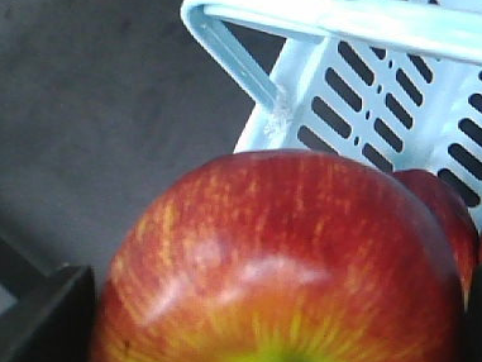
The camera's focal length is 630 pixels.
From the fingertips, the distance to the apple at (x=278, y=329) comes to 2.7 centimeters.
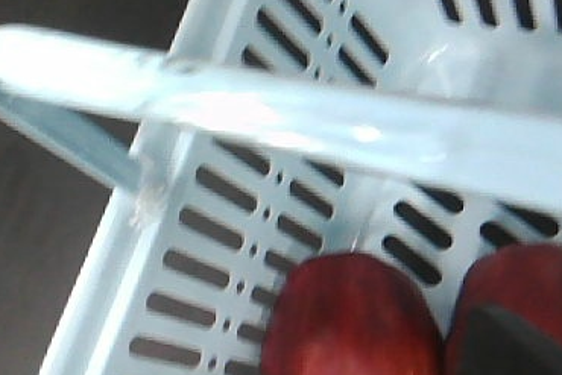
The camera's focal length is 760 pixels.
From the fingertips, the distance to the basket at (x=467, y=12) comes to 26.7 centimeters.
